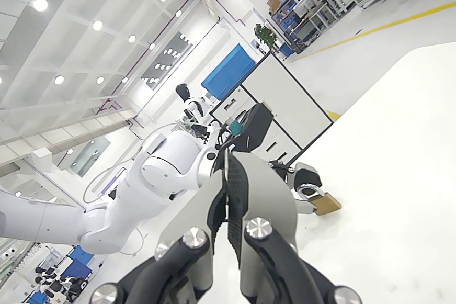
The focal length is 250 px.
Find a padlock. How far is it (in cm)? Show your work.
Pixel: (323, 202)
Edge pixels: (303, 184), (331, 212)
Apparent size = √((331 - 303)² + (212 - 184)²) = 40 px
True size ≈ 6.2 cm
Distance = focal length · true size / apparent size = 250 · 6.2 / 40 = 38.8 cm
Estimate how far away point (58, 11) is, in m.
3.657
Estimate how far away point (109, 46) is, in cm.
531.6
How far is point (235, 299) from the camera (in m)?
0.419
